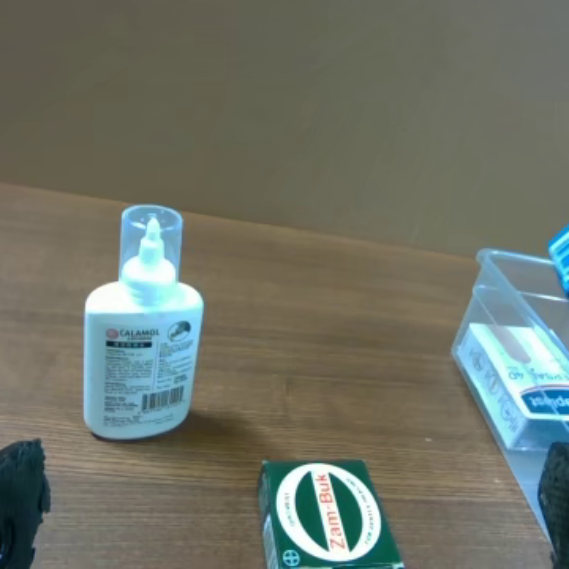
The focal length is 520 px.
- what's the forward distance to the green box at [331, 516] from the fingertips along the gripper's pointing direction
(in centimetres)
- About 11.3 centimetres along the axis.
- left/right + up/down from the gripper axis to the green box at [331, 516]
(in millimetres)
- Go 18 millimetres to the right and 149 millimetres down.
